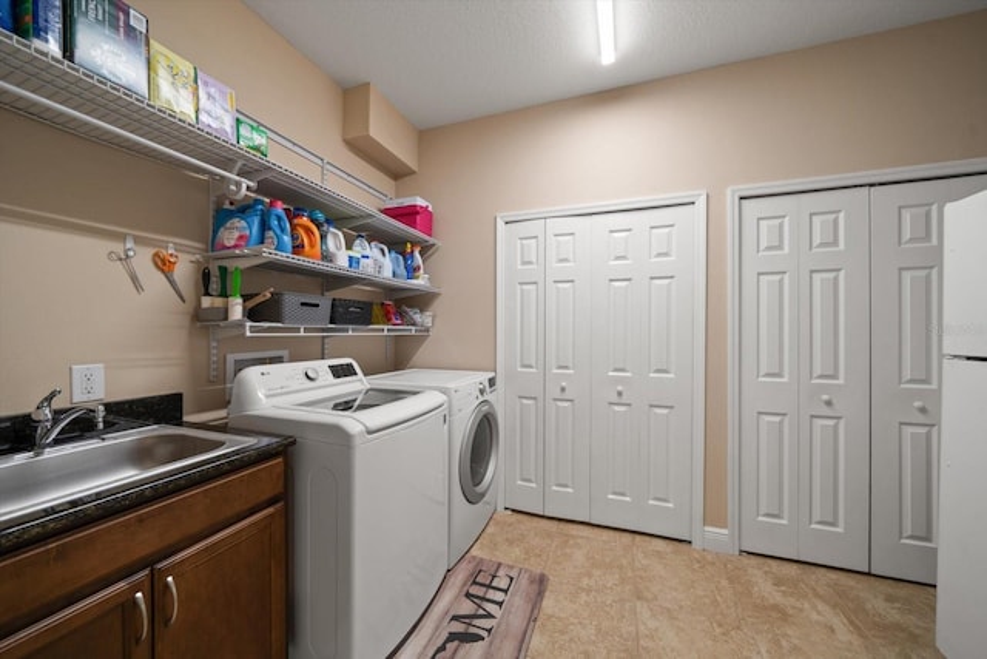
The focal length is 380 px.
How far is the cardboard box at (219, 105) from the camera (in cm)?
143.4
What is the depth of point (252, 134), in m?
1.584
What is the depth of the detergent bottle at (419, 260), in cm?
259.6
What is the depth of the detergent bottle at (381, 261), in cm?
226.4
